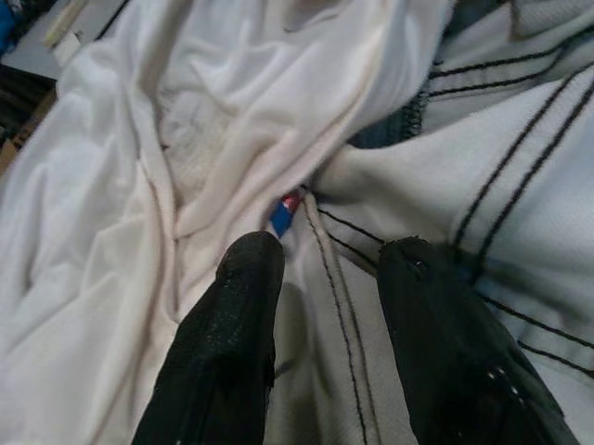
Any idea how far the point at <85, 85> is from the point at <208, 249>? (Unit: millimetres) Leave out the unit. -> 114
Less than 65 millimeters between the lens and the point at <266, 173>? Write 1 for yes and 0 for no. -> 0
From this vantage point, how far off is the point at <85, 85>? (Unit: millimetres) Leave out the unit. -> 187
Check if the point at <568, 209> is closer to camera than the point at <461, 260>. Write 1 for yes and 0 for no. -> 1
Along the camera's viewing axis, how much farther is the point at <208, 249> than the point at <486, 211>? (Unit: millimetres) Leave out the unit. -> 68
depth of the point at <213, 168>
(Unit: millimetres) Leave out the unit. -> 145
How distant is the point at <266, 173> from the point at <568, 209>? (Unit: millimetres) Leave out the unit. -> 84
